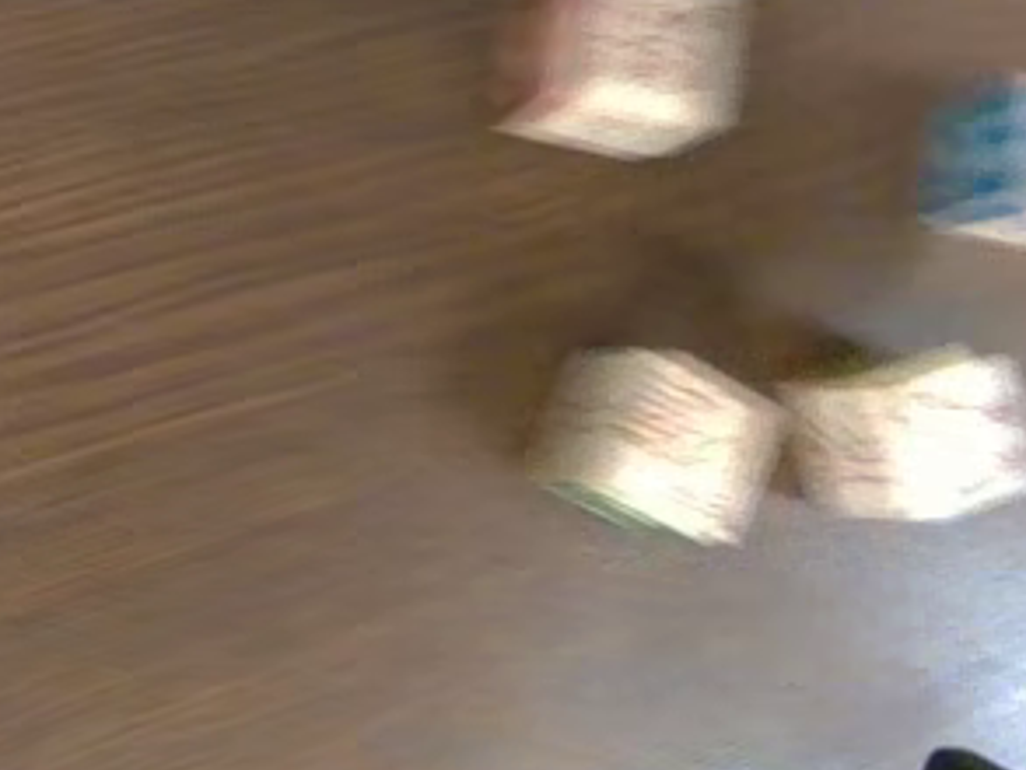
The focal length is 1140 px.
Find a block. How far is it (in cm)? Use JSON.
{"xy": [656, 435], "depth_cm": 22.4}
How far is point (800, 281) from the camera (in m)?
0.27
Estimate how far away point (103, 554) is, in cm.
22.7
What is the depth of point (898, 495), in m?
0.24
